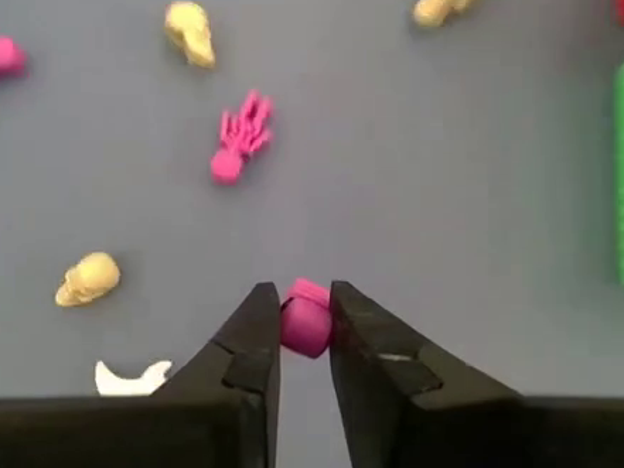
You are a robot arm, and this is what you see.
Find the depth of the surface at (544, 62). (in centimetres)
19.6 cm
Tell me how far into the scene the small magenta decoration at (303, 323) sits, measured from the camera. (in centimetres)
9.5 cm
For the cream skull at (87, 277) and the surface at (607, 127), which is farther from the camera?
the surface at (607, 127)
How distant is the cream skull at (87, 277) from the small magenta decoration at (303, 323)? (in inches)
3.7 in
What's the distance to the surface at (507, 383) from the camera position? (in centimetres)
18.2 cm
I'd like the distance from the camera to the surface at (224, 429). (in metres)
0.034 m
